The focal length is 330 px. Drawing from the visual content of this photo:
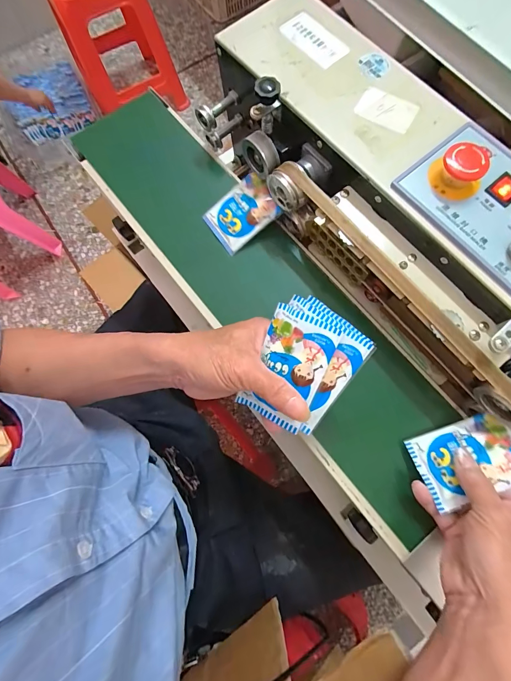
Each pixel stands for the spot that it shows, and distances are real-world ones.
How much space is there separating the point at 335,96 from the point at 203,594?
0.611m

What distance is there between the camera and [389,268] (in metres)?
0.319

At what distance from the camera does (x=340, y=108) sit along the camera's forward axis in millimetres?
326

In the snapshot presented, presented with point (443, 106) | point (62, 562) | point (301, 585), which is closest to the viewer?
point (62, 562)

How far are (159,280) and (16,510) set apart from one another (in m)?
0.458

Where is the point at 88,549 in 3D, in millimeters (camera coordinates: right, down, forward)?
(-113, 140, 245)

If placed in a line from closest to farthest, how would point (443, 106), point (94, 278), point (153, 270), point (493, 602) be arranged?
1. point (493, 602)
2. point (443, 106)
3. point (153, 270)
4. point (94, 278)

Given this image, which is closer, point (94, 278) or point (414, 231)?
point (414, 231)

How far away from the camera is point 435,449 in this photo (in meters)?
0.335

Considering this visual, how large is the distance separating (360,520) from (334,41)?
55.6 centimetres

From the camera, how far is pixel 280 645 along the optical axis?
40.4cm

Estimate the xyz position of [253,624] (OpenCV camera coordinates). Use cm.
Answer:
(0.1, 35.7, 45.5)

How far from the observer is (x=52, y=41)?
161.2 cm

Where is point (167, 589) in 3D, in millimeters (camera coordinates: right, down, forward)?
(-73, 207, 304)

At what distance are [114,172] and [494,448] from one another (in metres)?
0.809

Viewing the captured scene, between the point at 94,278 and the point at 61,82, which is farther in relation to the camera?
the point at 61,82

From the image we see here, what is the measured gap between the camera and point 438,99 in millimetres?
318

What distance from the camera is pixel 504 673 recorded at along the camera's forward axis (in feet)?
0.733

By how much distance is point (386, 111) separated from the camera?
322mm

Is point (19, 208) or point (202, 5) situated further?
point (202, 5)

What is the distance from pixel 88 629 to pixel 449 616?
9.88 inches

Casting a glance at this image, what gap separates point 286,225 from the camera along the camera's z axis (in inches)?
16.16

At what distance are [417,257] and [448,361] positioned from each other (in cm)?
11.1
